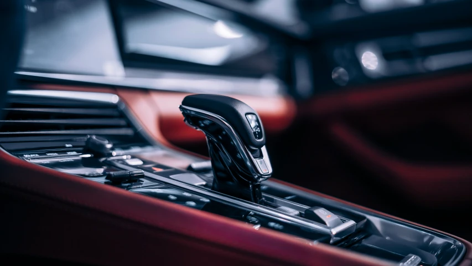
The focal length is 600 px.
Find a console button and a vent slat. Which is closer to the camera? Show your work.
Console button: pixel (125, 175), depth ≈ 57.7 cm
Vent slat: pixel (68, 111), depth ≈ 71.2 cm
Comparison: 57.7 < 71.2
Closer: console button
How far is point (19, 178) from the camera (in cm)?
52.0
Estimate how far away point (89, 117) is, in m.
0.740
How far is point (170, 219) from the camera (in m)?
0.498
